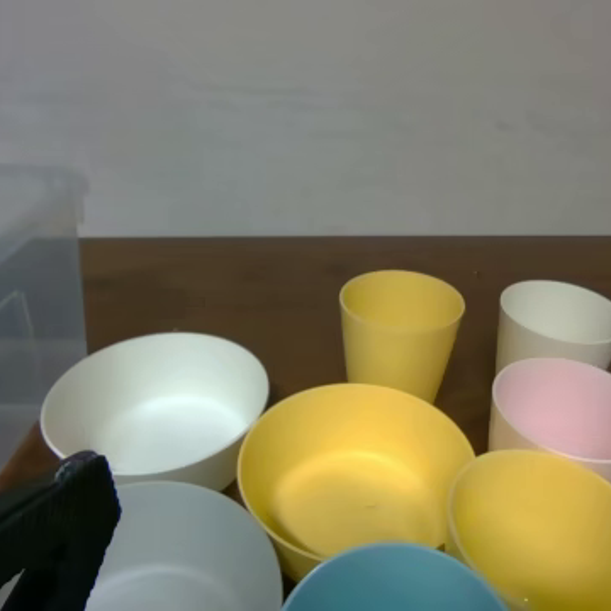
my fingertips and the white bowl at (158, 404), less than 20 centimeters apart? No
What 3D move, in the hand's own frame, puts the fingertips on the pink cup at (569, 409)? Right by 11.0 centimeters; down by 11.0 centimeters; forward by 18.4 centimeters
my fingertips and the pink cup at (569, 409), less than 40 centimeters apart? Yes
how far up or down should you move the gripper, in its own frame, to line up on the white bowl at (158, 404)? Down by 13.6 centimeters
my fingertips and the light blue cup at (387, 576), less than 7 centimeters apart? No
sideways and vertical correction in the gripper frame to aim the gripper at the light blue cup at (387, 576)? Right by 0.6 centimeters; down by 9.7 centimeters
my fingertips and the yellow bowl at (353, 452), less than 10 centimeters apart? No
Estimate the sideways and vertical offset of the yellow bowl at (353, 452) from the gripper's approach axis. Left by 1.1 centimeters; down by 15.0 centimeters
